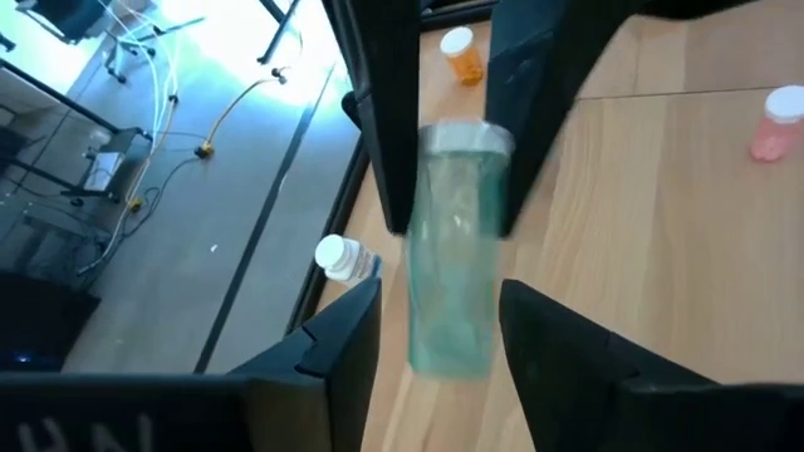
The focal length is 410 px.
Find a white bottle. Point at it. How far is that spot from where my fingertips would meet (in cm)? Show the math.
Where the fingertips would meet: at (443, 301), depth ≈ 11.0 cm
White bottle: at (346, 261), depth ≈ 44.6 cm
Ahead = object depth - fingertip depth = 44.6 - 11.0 = 33.6 cm
Right of the fingertips ≈ -7.5 cm
Down from the fingertips ≈ 1.6 cm
Straight-line distance = √(ahead² + right² + down²) = √(33.6² + (-7.5)² + 1.6²) = 34.5 cm
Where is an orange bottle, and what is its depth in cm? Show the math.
Position in the image: (461, 57)
Opposite edges: (453, 29), (470, 85)
Span in pixels = √((470 - 453)² + (85 - 29)²) = 59 px
Actual span ≈ 7.6 cm
Distance from the camera = focal length × actual span / span in pixels = 410 × 7.6 / 59 = 52.8 cm
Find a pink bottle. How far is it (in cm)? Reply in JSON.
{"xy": [778, 126], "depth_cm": 29.4}
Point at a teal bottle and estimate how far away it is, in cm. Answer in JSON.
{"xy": [455, 263], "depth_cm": 10.1}
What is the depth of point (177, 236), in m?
2.29
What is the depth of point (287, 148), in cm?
218.0
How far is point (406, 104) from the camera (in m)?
0.09
